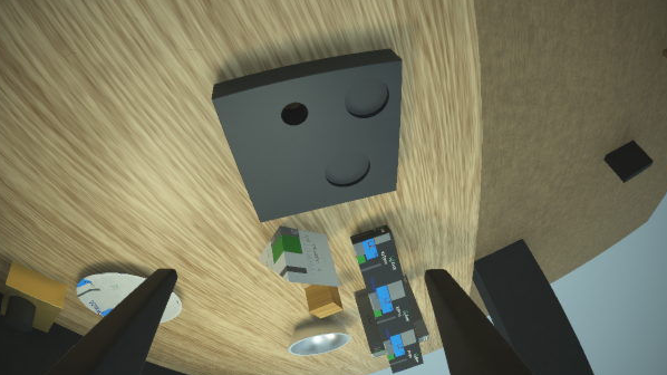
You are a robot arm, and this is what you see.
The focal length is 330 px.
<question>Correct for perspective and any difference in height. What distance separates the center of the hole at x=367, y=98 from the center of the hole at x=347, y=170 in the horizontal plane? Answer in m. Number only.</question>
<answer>0.069</answer>
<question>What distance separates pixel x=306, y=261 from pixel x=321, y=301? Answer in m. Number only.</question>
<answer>0.132</answer>
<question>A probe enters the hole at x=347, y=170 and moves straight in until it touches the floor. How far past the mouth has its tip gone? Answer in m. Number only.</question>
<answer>0.004</answer>
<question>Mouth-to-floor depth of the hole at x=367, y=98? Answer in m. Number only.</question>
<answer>0.005</answer>
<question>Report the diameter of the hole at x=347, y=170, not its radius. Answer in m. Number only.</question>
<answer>0.040</answer>
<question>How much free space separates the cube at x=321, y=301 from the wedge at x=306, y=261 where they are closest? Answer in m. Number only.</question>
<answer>0.059</answer>
